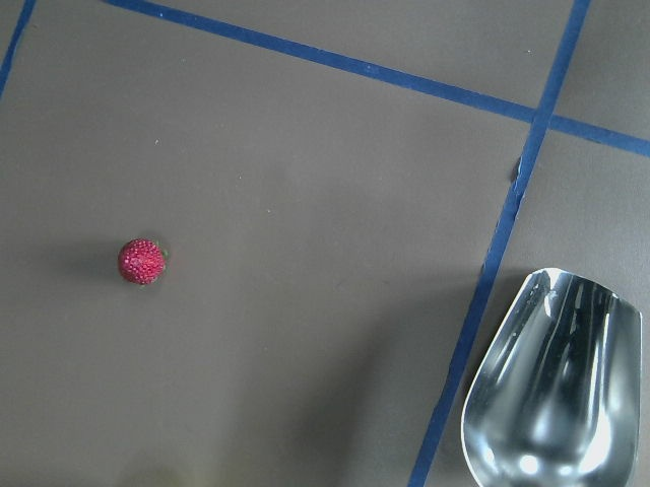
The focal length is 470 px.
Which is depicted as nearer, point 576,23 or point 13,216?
point 576,23

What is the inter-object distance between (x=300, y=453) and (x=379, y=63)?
0.277 meters

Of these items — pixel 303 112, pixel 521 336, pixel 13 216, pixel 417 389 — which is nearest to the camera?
pixel 521 336

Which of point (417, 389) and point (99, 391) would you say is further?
point (99, 391)

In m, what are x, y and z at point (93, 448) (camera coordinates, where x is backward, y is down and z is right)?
(-0.344, 0.152, -0.170)

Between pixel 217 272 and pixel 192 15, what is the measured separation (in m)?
0.193

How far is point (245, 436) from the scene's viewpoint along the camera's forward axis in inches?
12.95

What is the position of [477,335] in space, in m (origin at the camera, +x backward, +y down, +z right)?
(-0.312, 0.062, 0.100)

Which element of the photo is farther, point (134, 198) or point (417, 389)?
point (134, 198)

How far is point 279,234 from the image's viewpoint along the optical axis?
1.093ft

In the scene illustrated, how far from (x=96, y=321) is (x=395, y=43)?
0.296 meters

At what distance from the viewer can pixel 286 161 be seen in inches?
13.20

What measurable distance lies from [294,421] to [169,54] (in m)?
0.283

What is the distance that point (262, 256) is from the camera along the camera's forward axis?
334 mm

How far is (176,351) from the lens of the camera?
339 millimetres

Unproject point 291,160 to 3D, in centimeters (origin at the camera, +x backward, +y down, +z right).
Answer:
(-33.5, -5.8, -2.4)

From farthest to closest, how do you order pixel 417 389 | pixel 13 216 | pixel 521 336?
pixel 13 216, pixel 417 389, pixel 521 336

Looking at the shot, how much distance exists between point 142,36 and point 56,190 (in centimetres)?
13.5

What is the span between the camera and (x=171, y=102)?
0.350 metres

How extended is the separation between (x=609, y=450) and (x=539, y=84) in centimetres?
23.2

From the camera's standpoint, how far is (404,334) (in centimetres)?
31.8

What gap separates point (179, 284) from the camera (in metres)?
0.341

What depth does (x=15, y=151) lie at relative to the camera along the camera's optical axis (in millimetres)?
365
